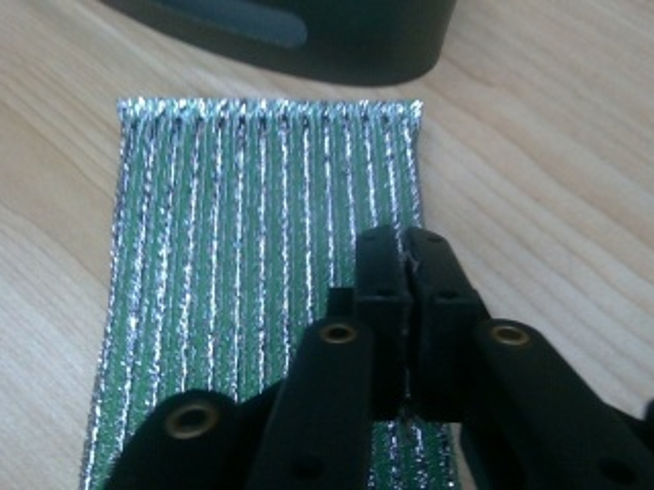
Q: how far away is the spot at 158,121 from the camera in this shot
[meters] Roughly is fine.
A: 0.14 m.
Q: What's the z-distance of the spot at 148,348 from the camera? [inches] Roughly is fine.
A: 5 in.
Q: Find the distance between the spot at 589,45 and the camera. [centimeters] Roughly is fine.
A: 17 cm.
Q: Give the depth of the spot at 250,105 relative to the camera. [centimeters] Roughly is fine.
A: 15 cm.
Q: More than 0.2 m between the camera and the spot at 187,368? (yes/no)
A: No.
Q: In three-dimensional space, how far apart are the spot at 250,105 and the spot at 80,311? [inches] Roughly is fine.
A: 3 in.
